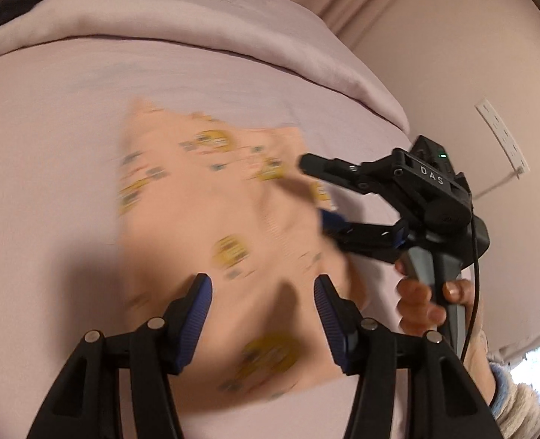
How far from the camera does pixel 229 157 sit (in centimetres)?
19.8

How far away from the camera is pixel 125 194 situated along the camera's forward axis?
0.454ft

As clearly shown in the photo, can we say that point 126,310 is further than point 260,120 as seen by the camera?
No

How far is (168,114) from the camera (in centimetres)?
18.9

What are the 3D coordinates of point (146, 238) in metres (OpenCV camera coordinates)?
(-0.077, 0.012, 0.128)

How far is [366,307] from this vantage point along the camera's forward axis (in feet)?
0.678

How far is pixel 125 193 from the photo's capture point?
0.139 metres

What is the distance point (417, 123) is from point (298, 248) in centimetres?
121.5

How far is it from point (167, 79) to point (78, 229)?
213 mm

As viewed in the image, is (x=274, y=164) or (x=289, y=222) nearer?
(x=289, y=222)

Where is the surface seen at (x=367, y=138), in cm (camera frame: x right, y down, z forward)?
(21.2, -17.4, 44.4)

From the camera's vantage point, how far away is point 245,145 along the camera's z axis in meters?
0.216

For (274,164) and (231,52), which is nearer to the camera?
(274,164)

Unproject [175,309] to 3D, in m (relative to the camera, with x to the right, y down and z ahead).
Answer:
(-0.038, 0.037, 0.082)

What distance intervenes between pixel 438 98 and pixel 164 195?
132.4 centimetres

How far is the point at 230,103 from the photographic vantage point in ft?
0.851

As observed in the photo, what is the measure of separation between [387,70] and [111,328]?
4.964ft

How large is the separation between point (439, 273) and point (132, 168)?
0.259 metres

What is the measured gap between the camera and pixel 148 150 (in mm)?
157

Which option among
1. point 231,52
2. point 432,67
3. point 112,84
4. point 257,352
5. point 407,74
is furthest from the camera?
point 407,74

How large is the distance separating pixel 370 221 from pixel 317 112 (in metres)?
0.220

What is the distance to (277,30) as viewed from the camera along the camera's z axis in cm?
35.7

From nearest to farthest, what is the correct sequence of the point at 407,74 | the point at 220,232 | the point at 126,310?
1. the point at 126,310
2. the point at 220,232
3. the point at 407,74
